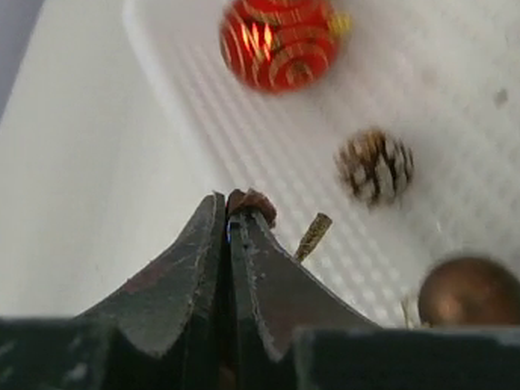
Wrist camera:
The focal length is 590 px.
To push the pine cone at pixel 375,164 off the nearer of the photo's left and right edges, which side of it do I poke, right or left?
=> left
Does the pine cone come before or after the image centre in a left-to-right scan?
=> after
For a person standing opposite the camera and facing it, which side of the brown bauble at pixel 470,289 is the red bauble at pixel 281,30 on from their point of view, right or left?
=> right
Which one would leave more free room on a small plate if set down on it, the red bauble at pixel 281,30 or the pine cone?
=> the pine cone
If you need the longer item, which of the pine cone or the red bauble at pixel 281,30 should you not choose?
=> the pine cone
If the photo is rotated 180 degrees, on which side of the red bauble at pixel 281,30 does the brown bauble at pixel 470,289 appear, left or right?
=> left
